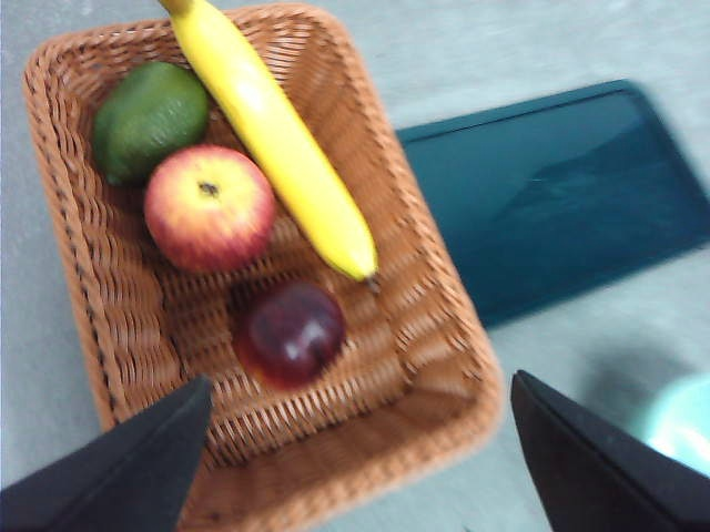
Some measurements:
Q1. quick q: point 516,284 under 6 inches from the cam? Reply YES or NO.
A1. NO

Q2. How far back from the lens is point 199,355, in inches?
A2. 11.7 inches.

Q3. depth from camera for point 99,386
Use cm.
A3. About 23.7 centimeters from the camera.

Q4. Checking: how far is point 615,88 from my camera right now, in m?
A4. It's about 0.447 meters away.

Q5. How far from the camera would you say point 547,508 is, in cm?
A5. Somewhere near 10.5 centimeters.

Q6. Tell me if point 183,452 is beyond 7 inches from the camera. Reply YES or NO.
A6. NO

